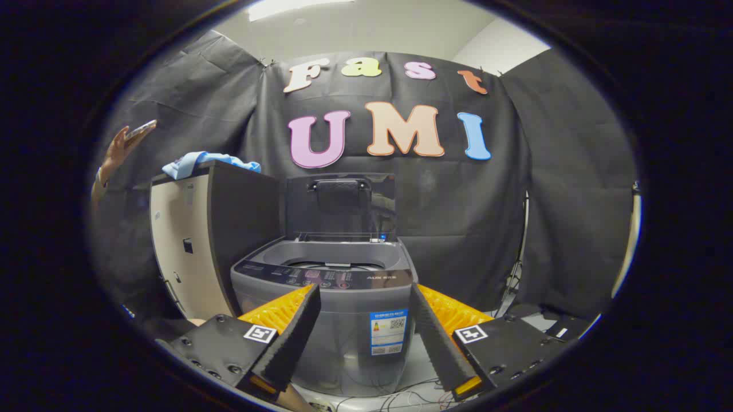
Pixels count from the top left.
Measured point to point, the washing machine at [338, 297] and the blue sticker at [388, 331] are 0.142 meters apart.
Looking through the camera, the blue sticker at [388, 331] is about 0.301 meters away.
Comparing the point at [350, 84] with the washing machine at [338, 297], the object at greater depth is the point at [350, 84].
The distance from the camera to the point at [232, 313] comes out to 0.273 meters.
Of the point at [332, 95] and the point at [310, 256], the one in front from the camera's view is the point at [310, 256].
